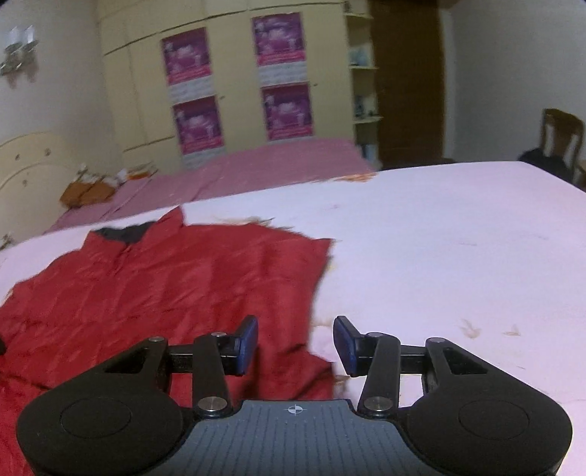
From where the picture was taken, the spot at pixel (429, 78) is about 2.1 metres away.
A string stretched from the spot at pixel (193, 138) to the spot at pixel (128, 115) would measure 0.6 metres.
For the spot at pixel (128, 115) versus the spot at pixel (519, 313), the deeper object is the spot at pixel (128, 115).
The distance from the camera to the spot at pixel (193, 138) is 2.0 metres.
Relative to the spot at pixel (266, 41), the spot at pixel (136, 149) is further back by 0.3 metres.
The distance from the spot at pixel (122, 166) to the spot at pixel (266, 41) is 1.5 metres.
